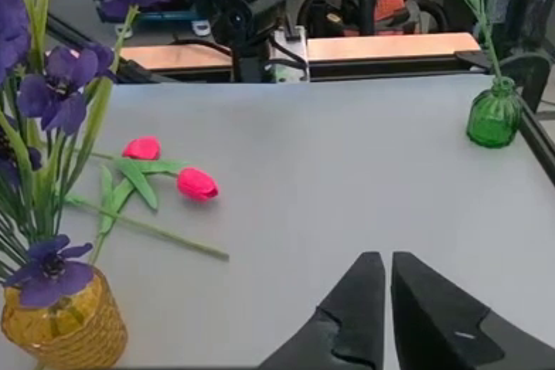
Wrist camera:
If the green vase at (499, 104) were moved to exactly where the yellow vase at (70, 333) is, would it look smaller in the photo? no
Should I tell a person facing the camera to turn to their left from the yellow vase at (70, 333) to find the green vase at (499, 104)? yes
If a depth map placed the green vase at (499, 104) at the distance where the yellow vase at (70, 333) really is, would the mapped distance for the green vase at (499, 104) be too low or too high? too low
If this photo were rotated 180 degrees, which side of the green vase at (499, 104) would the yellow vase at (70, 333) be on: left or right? right
